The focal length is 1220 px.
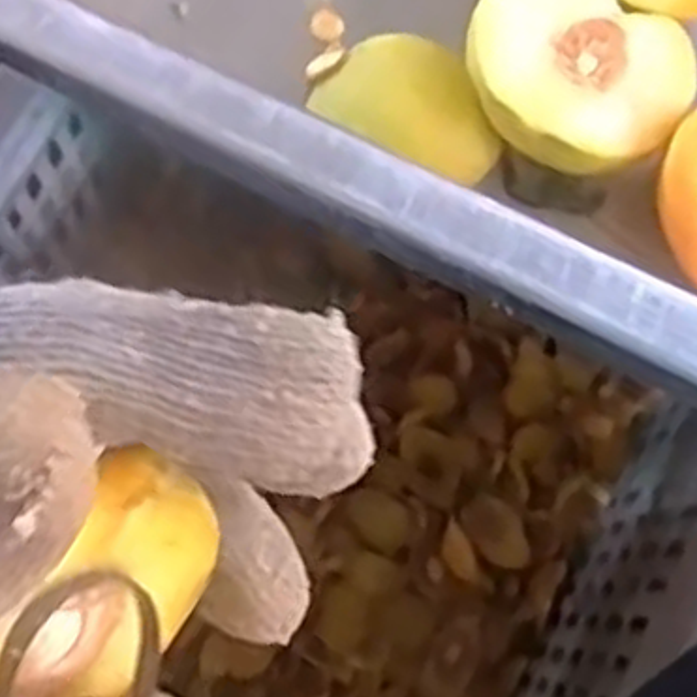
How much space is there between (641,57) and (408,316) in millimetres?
407

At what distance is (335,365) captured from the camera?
0.18 meters

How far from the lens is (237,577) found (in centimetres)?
21.2

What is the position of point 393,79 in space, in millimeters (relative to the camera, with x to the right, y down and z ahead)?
(14, -81, 366)

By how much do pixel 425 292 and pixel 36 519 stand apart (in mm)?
618

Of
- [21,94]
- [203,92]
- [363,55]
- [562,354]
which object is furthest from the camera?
[562,354]

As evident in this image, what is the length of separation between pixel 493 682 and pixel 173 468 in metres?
0.54

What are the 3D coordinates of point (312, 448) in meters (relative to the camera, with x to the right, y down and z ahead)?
(-0.005, 0.014, 0.178)

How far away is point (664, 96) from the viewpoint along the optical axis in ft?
1.15

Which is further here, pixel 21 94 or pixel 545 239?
pixel 21 94

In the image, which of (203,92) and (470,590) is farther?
(470,590)

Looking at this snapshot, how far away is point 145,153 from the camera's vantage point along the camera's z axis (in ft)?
2.23

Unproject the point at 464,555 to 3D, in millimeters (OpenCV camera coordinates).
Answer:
(62, 111, 675)

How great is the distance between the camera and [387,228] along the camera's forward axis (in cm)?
32.1

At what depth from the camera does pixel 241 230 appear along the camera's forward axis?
2.371ft

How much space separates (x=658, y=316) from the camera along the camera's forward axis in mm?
319

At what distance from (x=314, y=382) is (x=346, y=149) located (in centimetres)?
15.9

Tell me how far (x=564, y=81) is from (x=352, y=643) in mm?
398

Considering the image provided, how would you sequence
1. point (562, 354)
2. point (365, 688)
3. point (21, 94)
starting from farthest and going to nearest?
1. point (562, 354)
2. point (365, 688)
3. point (21, 94)

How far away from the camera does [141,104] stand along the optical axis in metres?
0.32

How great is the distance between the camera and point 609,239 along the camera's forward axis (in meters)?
0.37

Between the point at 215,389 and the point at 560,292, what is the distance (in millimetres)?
170
